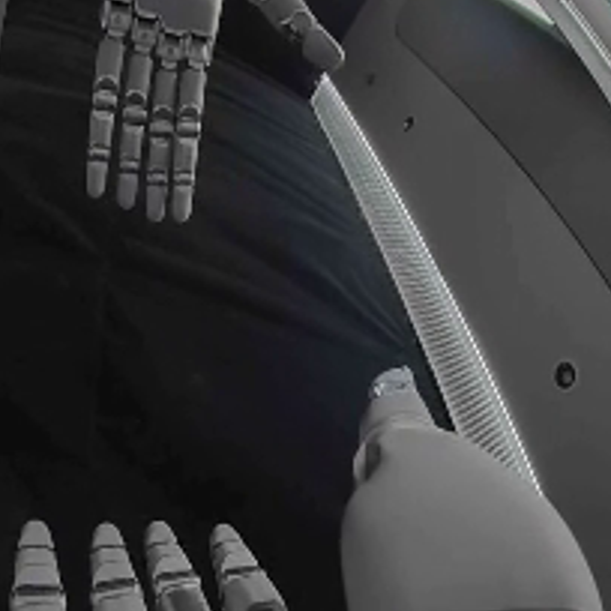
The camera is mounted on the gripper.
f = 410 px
Quick one: pixel (375, 43) or pixel (420, 127), which is farther out from the camera? Format: JSON
Answer: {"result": "pixel (375, 43)"}
Camera distance of pixel (417, 238), in m? Format: JSON
Answer: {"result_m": 2.00}
Tell me the distance from the camera to pixel (537, 70). Answer in m. Format: JSON
Answer: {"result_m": 1.54}
